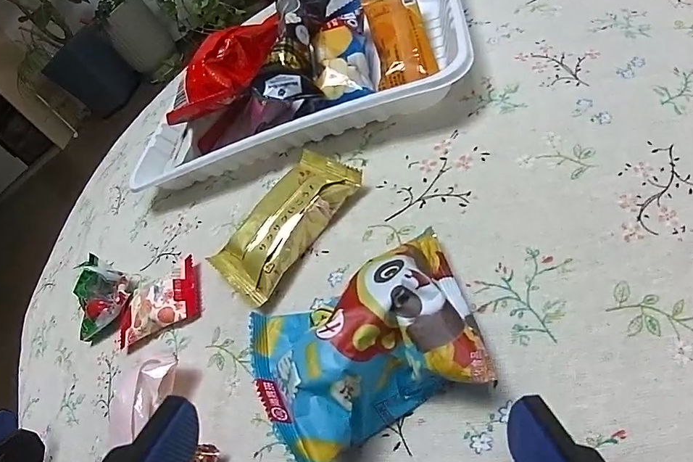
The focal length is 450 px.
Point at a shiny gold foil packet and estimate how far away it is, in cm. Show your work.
Location: (285, 225)
Opposite edges: (232, 287), (336, 160)
Span in the image = sqrt((336 - 232)^2 + (287 - 160)^2) = 164 px
True span ≈ 8.5 cm
Depth = focal length * true span / span in the image = 450 * 8.5 / 164 = 23.3 cm
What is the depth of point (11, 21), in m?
1.70
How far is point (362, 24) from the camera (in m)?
0.28
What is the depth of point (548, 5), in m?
0.24
